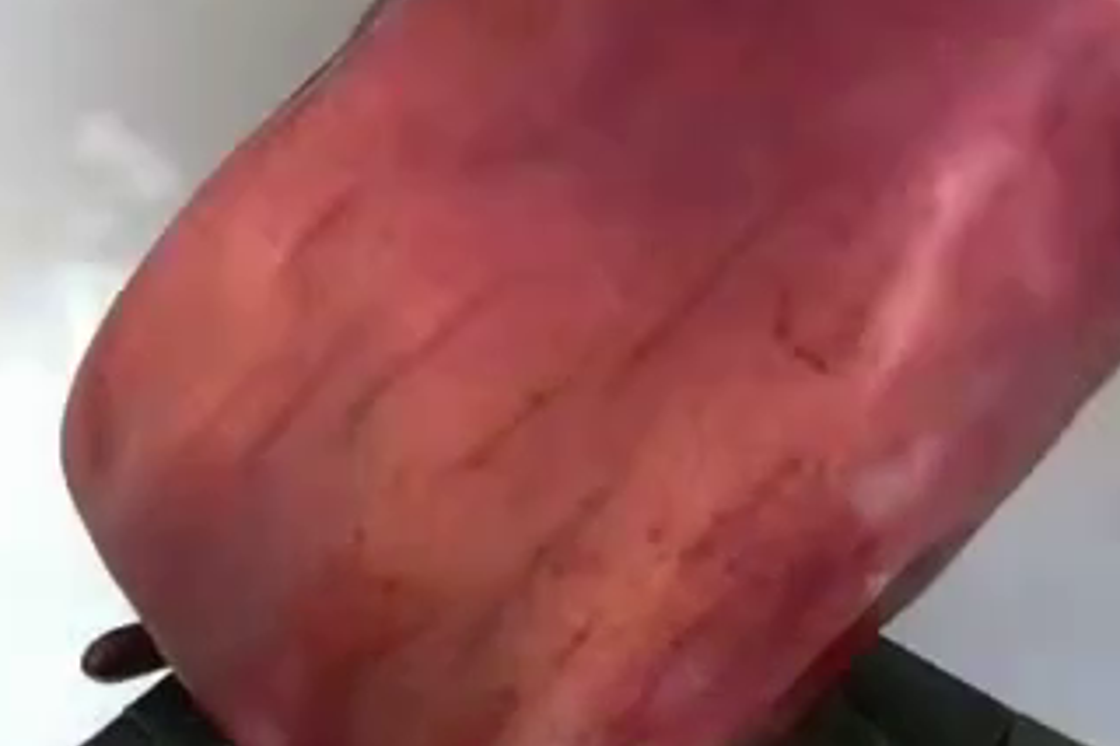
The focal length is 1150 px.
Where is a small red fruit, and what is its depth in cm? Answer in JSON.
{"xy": [635, 341], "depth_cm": 6.5}
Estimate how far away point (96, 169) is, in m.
0.118
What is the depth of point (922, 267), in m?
0.062
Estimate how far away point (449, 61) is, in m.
0.069
